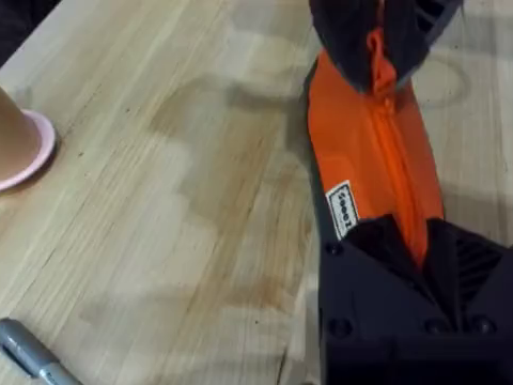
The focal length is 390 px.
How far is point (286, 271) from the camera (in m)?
0.259
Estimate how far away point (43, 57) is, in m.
0.369
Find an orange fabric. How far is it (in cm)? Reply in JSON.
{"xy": [366, 127], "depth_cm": 19.3}
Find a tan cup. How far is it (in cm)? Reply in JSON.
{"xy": [5, 134], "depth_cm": 27.0}
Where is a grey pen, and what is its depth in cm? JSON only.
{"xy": [17, 342], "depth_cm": 22.4}
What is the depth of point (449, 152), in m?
0.313
